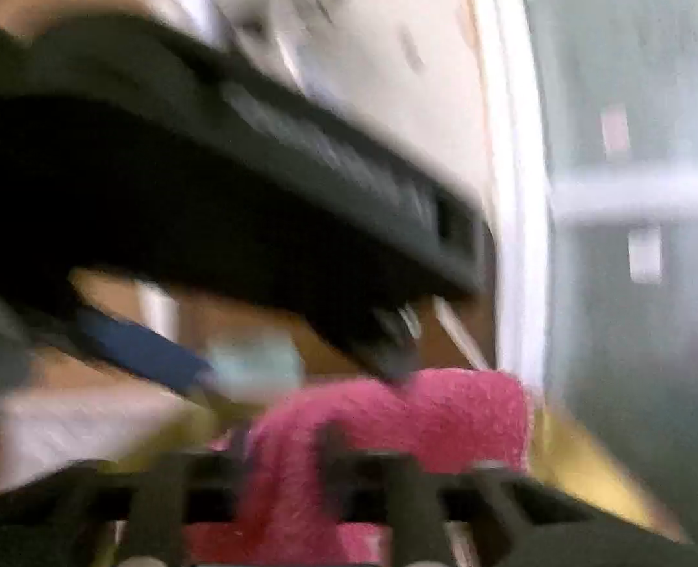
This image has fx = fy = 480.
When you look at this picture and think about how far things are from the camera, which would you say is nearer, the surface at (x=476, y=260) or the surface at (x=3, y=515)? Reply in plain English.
Looking at the surface at (x=476, y=260) and the surface at (x=3, y=515), the camera sits closer to the surface at (x=3, y=515).
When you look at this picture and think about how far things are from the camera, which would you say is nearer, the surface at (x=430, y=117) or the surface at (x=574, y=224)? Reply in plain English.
Looking at the surface at (x=430, y=117) and the surface at (x=574, y=224), the camera sits closer to the surface at (x=574, y=224).
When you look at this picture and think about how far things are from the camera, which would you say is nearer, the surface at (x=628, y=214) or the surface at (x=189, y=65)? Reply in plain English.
Looking at the surface at (x=628, y=214) and the surface at (x=189, y=65), the camera sits closer to the surface at (x=189, y=65).
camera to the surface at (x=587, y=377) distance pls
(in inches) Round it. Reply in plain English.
From the look of it, the surface at (x=587, y=377) is 19 inches from the camera.
